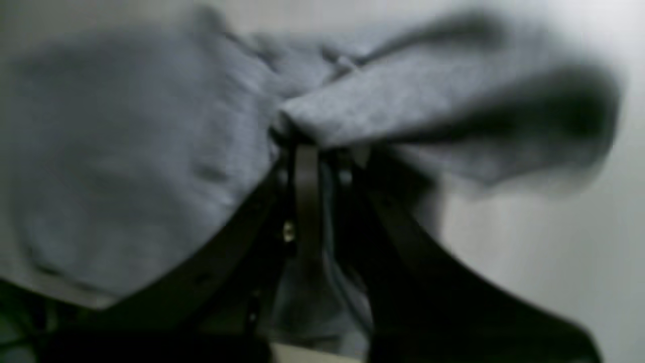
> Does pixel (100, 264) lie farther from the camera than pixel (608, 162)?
Yes
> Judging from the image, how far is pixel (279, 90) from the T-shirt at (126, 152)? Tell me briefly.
Close to 0.124 m.
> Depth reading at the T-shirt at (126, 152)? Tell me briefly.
Around 0.201 m.
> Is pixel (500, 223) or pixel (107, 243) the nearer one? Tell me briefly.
Pixel (500, 223), by the look of it.
